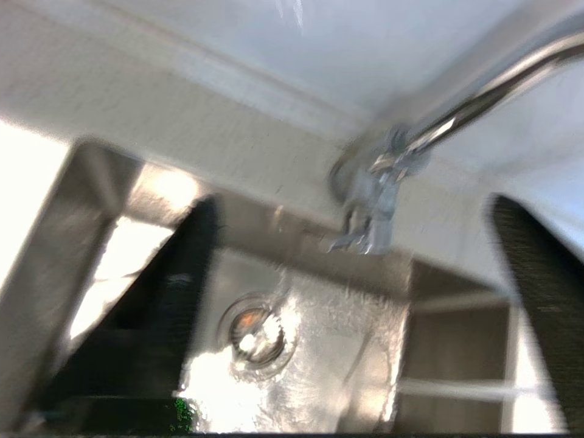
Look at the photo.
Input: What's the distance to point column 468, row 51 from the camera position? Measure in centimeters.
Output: ~29.4 cm
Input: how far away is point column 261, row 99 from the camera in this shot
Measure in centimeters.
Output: ~40.8 cm
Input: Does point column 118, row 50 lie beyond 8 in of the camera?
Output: Yes
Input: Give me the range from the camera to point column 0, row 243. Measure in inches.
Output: ~13.0 in
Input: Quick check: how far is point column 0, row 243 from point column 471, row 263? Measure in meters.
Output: ~0.468 m
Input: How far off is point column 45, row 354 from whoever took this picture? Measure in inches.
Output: ~17.5 in
